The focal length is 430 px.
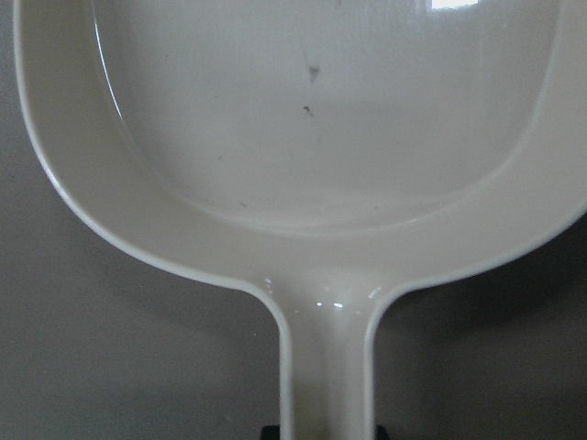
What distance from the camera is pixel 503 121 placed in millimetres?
175

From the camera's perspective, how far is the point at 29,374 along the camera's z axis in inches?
8.24

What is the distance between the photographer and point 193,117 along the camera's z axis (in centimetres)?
18.7

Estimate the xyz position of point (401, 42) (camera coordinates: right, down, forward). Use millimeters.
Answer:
(45, -75, 177)

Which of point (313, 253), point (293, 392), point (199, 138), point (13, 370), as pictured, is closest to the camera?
point (293, 392)

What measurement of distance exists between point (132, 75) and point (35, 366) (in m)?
0.148

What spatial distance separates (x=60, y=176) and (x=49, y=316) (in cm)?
8.9

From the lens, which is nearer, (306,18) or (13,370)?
(306,18)

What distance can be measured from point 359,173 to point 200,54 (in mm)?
86

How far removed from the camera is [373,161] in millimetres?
181

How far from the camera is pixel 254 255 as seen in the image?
0.537 ft

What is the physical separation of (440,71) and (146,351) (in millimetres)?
183

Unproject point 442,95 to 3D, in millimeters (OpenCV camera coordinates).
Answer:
(62, -53, 177)

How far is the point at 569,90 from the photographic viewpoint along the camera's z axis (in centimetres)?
16.4

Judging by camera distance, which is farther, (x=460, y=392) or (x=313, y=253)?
(x=460, y=392)

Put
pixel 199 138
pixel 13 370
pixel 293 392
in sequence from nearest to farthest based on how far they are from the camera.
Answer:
1. pixel 293 392
2. pixel 199 138
3. pixel 13 370

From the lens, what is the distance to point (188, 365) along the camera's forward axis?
0.203 m

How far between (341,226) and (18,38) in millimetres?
146

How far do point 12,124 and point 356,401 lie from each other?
0.200 metres

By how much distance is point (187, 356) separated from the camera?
0.203 meters

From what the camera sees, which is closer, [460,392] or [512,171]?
[512,171]

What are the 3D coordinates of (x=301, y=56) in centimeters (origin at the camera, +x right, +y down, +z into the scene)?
(0.3, -7.0, 18.1)

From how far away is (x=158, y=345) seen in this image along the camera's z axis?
204 mm
